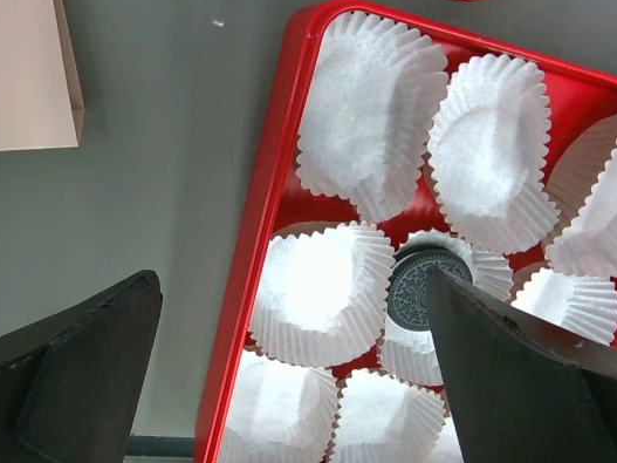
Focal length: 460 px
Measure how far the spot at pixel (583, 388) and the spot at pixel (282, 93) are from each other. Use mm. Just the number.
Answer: 126
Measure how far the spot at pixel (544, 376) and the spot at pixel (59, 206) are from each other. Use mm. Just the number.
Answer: 199
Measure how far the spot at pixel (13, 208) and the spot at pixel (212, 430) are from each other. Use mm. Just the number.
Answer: 133
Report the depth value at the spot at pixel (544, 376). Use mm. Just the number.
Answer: 80
